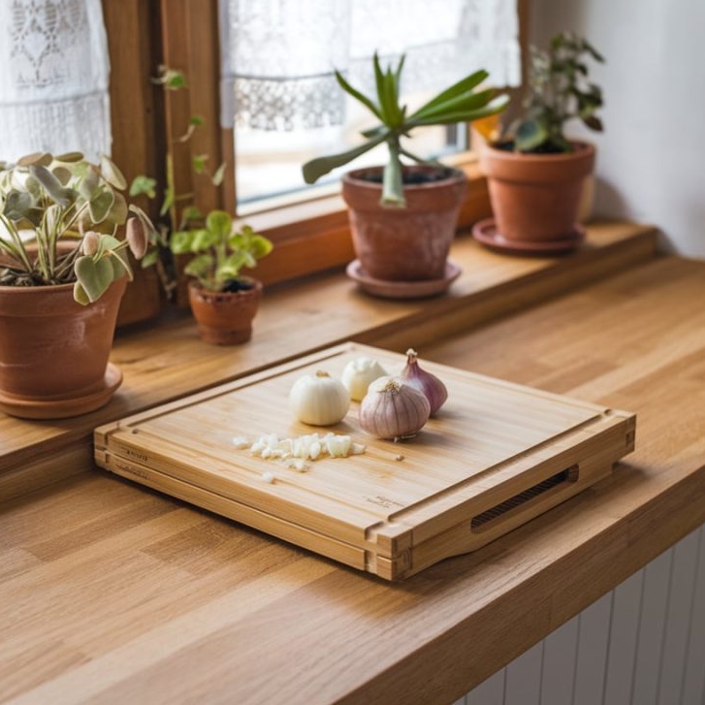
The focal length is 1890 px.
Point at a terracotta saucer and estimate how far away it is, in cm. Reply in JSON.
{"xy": [51, 404], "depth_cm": 146.3}
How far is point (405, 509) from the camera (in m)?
1.31
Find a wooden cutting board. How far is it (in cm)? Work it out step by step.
Pixel: (373, 487)
Edge pixels: (95, 455), (624, 455)
Apparent size = 624 - 95 = 529 px
Physical size: about 39.1 cm
Depth = focal length * physical size / apparent size = 1890 * 39.1 / 529 = 139.7 cm
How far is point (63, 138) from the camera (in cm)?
153.9
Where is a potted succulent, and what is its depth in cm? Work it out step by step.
Pixel: (43, 277)
Edge pixels: (37, 154), (50, 416)
Apparent size = sqrt((50 - 37)^2 + (416 - 154)^2) = 262 px
Physical size: about 20.1 cm
Depth = focal length * physical size / apparent size = 1890 * 20.1 / 262 = 145.0 cm
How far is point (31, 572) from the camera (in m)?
1.32
